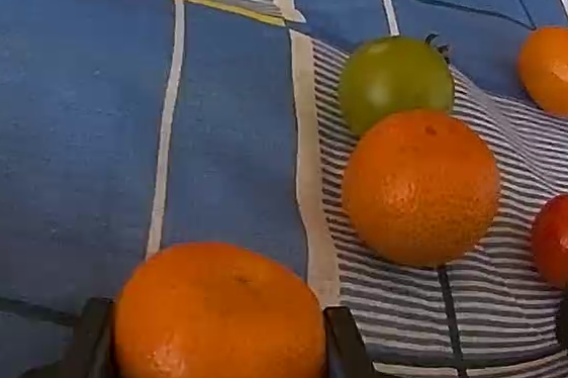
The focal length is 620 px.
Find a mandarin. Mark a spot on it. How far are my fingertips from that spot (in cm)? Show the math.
Where the fingertips would meet: at (214, 319), depth ~ 13.1 cm
Mandarin: at (218, 340), depth ~ 9.8 cm
Ahead = object depth - fingertip depth = 9.8 - 13.1 = -3.3 cm
Right of the fingertips ~ 0.1 cm
Down from the fingertips ~ -0.5 cm
Total distance = sqrt(ahead**2 + right**2 + down**2) = sqrt((-3.3)**2 + 0.1**2 + (-0.5)**2) = 3.3 cm
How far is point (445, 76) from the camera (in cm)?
16.2
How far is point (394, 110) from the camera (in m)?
0.158
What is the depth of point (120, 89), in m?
0.157
